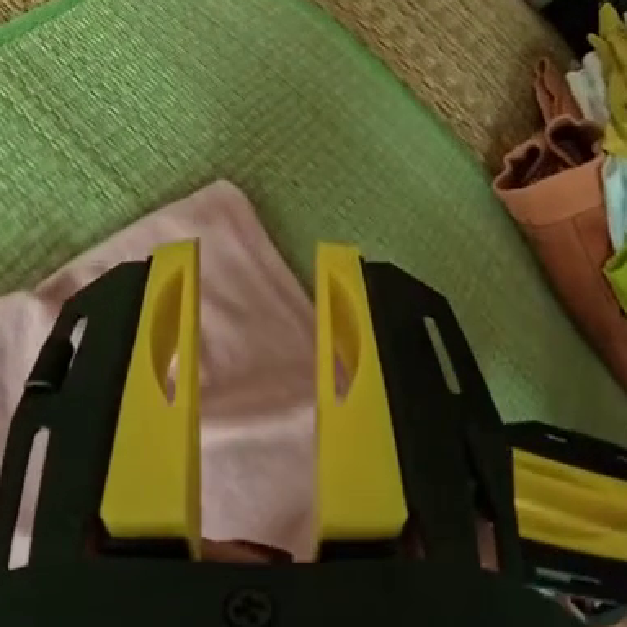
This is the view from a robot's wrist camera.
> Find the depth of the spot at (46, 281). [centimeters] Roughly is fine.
About 22 centimeters
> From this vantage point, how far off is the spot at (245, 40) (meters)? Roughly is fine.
About 0.33 meters
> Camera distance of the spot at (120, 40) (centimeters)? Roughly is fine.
About 27 centimeters
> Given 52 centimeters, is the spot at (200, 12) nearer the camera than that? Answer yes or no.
Yes
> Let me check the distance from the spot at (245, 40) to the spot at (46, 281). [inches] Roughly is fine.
About 10 inches
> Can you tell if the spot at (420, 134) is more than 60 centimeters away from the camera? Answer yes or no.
No
